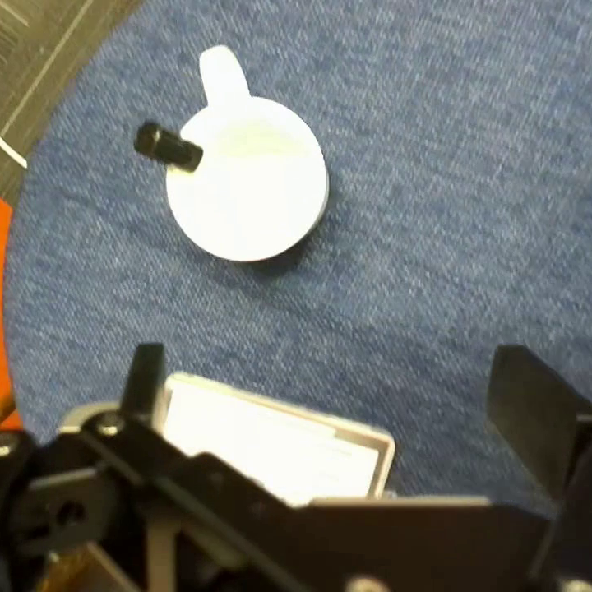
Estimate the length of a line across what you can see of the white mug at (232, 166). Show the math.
Real size ≈ 8.9 cm
Edge pixels: (187, 122), (304, 237)
Apparent size = √((304 − 187)² + (237 − 122)²) = 164 px
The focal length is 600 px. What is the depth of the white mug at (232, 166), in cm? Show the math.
Depth = focal length × real size / apparent size = 600 × 8.9 / 164 = 32.6 cm
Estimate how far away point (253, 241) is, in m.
0.337
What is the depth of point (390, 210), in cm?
42.1
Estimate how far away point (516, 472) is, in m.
0.430
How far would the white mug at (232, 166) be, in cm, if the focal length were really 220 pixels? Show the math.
Depth = focal length × real size / apparent size = 220 × 8.9 / 164 = 11.9 cm
